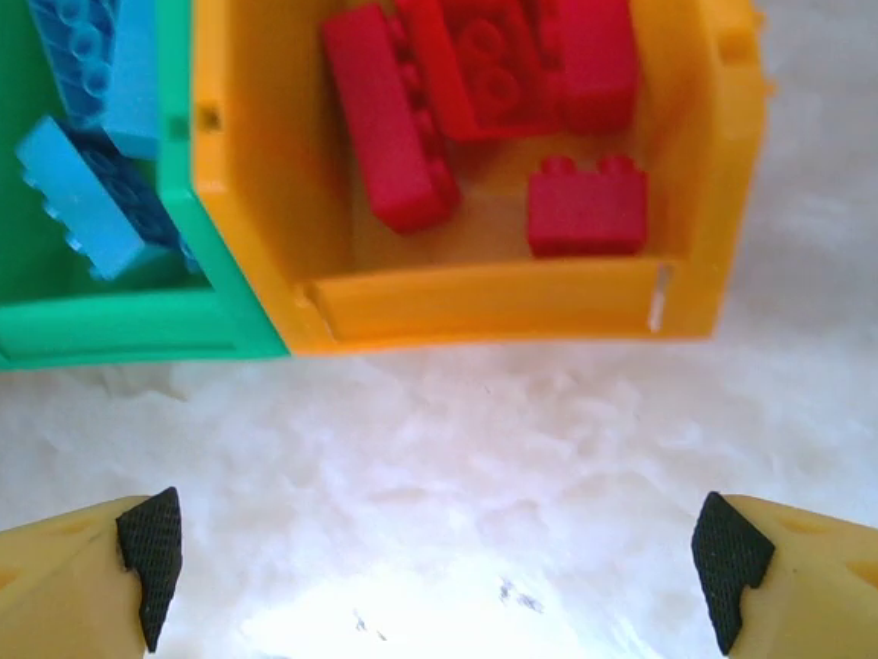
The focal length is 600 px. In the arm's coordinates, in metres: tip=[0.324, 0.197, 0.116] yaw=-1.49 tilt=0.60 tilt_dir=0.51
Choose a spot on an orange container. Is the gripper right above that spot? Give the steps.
Orange container: pixel (342, 284)
Where the gripper would land: (522, 437)
Offset right in the picture ≈ -0.040 m
Offset up in the picture ≈ 0.046 m
Picture right, in the arm's axes = (cos(yaw), sin(yaw)) = (cos(-1.49), sin(-1.49)) = (0.081, -0.997)
Picture up, in the arm's axes = (-sin(yaw), cos(yaw)) = (0.997, 0.081)
Move = offset right × picture right + offset up × picture up = -0.040 × (0.081, -0.997) + 0.046 × (0.997, 0.081) = (0.043, 0.044) m
New position = tip + move = (0.324, 0.197) + (0.043, 0.044) = (0.367, 0.241) m
Distance to move = √(0.043² + 0.044²) = 0.062 m
Lined up (within 0.02 m)? 0.062 ≥ 0.02, so no
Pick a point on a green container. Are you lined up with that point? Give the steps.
Green container: pixel (6, 276)
Where the gripper would land: (522, 437)
Offset right in the picture ≈ -0.176 m
Offset up in the picture ≈ 0.055 m
Picture right, in the arm's axes = (cos(yaw), sin(yaw)) = (cos(-1.49), sin(-1.49)) = (0.081, -0.997)
Picture up, in the arm's axes = (-sin(yaw), cos(yaw)) = (0.997, 0.081)
Move = offset right × picture right + offset up × picture up = -0.176 × (0.081, -0.997) + 0.055 × (0.997, 0.081) = (0.041, 0.180) m
New position = tip + move = (0.324, 0.197) + (0.041, 0.180) = (0.365, 0.377) m
Distance to move = √(0.041² + 0.180²) = 0.185 m
Lined up (within 0.02 m)? 0.185 ≥ 0.02, so no
